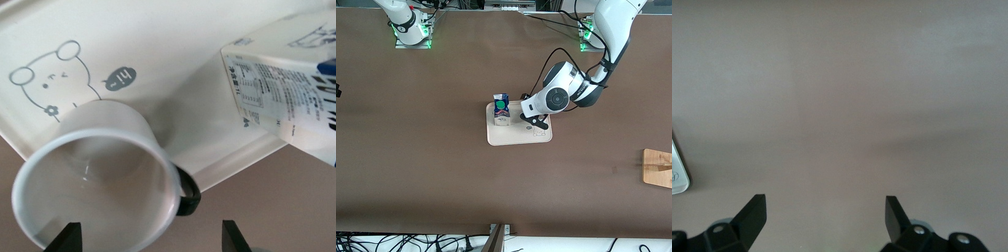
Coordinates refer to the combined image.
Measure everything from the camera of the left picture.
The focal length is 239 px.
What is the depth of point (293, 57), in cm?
13.5
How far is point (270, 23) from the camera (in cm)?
20.9
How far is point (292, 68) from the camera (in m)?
0.14
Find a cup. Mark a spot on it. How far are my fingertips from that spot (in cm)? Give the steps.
Where the fingertips would meet: at (153, 226), depth ≈ 16.4 cm
Cup: at (96, 183), depth ≈ 22.4 cm
Ahead = object depth - fingertip depth = 22.4 - 16.4 = 6.0 cm
Right of the fingertips ≈ -5.8 cm
Down from the fingertips ≈ -1.8 cm
Straight-line distance = √(ahead² + right² + down²) = √(6.0² + (-5.8)² + (-1.8)²) = 8.5 cm
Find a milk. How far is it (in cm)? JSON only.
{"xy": [301, 91], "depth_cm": 14.3}
